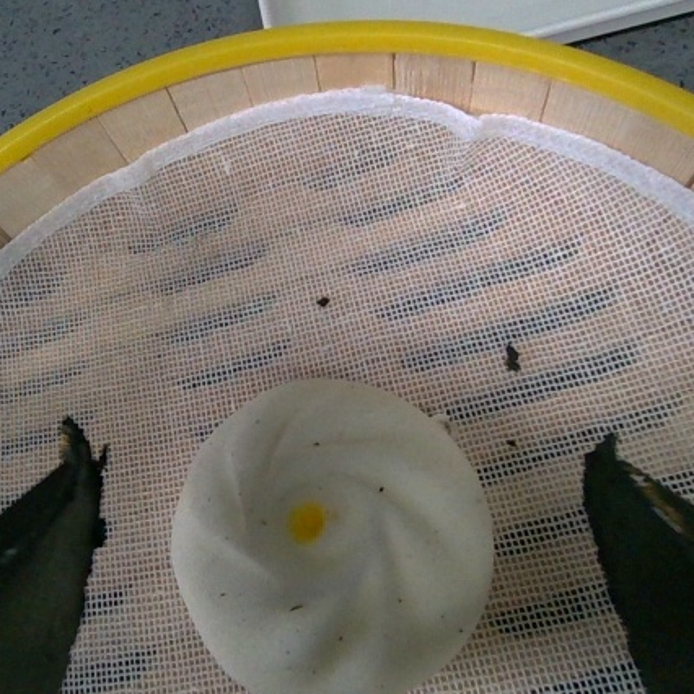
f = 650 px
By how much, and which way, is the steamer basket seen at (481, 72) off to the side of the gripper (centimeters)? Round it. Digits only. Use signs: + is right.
3
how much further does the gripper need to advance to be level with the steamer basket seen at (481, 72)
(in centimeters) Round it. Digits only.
7
